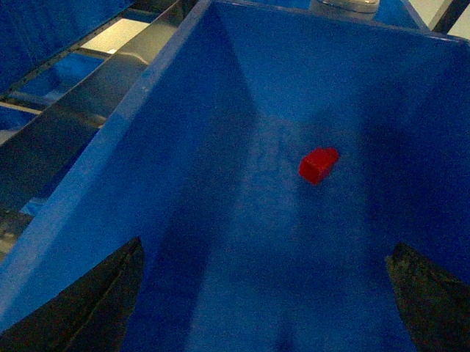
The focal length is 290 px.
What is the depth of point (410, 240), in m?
0.373
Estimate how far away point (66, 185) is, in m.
0.173
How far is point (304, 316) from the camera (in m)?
0.303
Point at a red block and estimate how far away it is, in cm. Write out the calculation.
Location: (318, 163)
Endpoints: (305, 179), (331, 147)
Apparent size = sqrt((331 - 305)**2 + (179 - 147)**2) = 41 px
Real size ~ 6.0 cm
Distance = focal length * real size / apparent size = 290 * 6.0 / 41 = 42.4 cm
